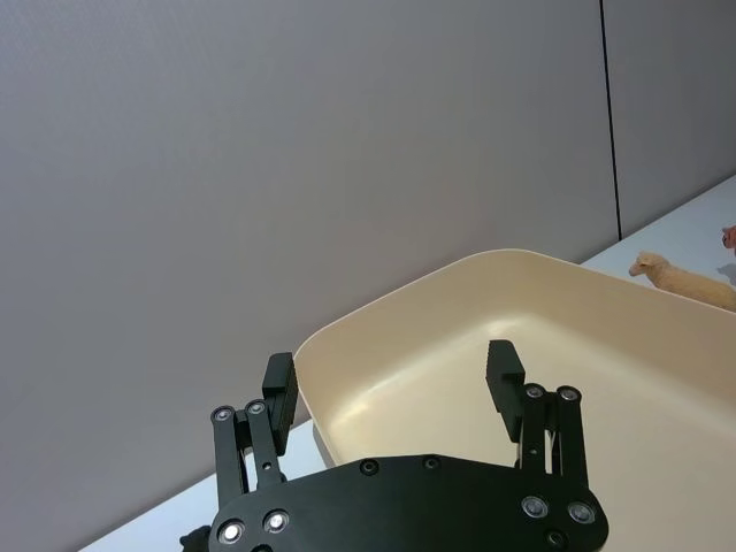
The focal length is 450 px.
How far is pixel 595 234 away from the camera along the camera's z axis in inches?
21.02

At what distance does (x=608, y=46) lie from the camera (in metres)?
0.46

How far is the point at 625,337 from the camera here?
1.120 feet

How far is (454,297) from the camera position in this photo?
433 millimetres

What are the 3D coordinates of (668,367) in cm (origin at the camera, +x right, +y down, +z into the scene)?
(21.0, 6.9, 31.6)

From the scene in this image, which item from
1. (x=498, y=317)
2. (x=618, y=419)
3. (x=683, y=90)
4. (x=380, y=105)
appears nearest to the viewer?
(x=618, y=419)

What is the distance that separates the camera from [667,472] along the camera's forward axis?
274mm

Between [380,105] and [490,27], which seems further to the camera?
[490,27]

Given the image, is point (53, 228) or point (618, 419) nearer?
point (53, 228)

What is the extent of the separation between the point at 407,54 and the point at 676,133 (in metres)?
0.39

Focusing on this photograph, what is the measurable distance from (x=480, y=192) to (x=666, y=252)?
0.785 ft

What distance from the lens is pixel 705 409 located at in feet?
0.97

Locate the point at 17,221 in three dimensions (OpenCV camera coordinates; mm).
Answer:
(-221, -30, 281)

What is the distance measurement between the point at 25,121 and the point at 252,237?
0.16m

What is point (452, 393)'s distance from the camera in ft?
1.24

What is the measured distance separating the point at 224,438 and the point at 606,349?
31.6 cm

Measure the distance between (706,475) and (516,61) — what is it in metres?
0.36

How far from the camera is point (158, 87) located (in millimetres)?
297

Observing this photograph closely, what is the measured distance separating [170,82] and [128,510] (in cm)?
33.1

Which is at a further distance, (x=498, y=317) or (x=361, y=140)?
(x=498, y=317)

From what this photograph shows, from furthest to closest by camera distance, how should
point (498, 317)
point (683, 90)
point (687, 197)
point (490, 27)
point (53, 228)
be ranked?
1. point (687, 197)
2. point (683, 90)
3. point (498, 317)
4. point (490, 27)
5. point (53, 228)

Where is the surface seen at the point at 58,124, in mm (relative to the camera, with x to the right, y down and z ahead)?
(-193, -89, 278)

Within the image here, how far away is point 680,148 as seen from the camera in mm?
559
